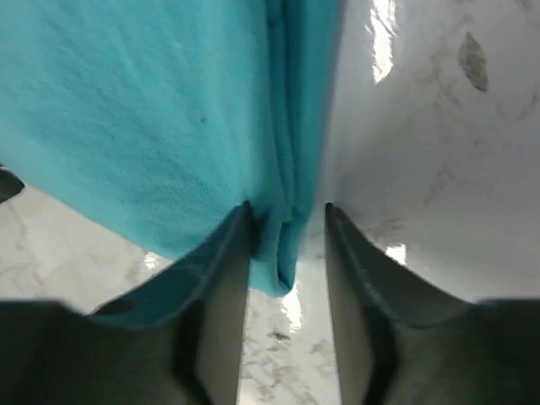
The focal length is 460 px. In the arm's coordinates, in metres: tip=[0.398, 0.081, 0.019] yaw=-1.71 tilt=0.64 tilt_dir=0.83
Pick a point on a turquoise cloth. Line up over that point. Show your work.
Turquoise cloth: at (127, 27)
Where the gripper would land: (286, 218)
Error right in the picture ~ -0.051 m
Error up in the picture ~ 0.056 m
Picture right, in the arm's axes = (cos(yaw), sin(yaw)) = (cos(-1.71), sin(-1.71)) = (-0.139, -0.990)
Picture up, in the arm's axes = (-sin(yaw), cos(yaw)) = (0.990, -0.139)
Move = error right * picture right + error up * picture up = -0.051 * (-0.139, -0.990) + 0.056 * (0.990, -0.139) = (0.063, 0.043) m
Target = tip + move = (0.398, 0.081) + (0.063, 0.043) = (0.461, 0.124) m
Length of the move = sqrt(0.063**2 + 0.043**2) = 0.076 m
Lined up already (within 0.02 m)? 0.076 >= 0.02, so no
